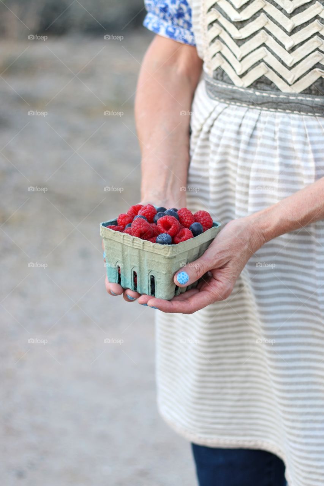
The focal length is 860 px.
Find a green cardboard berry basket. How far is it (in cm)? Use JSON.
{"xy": [150, 261], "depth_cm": 100.3}
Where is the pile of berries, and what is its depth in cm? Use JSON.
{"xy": [162, 223], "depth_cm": 100.9}
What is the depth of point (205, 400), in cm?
117.0
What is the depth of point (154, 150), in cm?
115.2
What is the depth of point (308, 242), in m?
1.039
